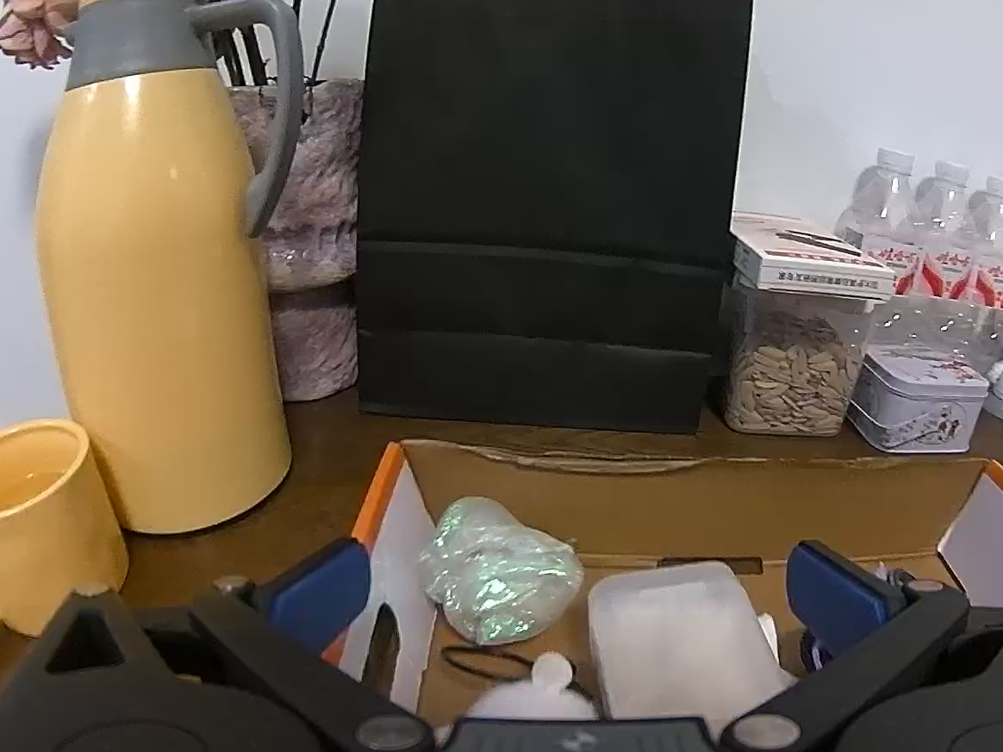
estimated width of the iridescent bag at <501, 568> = 0.065 m
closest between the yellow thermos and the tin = the yellow thermos
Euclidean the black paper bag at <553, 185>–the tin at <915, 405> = 0.316 m
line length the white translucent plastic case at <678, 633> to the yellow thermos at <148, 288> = 0.289 m
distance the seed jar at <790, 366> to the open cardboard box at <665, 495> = 0.191 m
